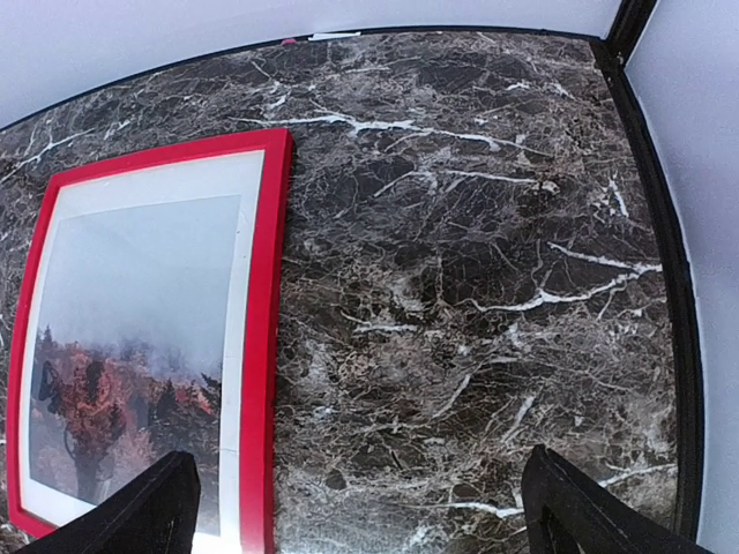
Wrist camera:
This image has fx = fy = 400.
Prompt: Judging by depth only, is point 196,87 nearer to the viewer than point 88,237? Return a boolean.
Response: False

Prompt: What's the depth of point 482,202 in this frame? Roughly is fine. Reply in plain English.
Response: I'd estimate 326 mm.

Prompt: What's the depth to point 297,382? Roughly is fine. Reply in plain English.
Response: I'd say 302 mm.

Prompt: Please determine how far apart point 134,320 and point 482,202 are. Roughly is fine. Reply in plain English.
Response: Around 330 mm.

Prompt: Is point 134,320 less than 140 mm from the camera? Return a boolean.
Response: False

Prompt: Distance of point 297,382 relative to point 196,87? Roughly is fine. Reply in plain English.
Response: I get 369 mm.

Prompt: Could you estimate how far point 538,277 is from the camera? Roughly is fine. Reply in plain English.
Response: Looks like 300 mm.

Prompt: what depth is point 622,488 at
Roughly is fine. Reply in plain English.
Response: Around 239 mm.

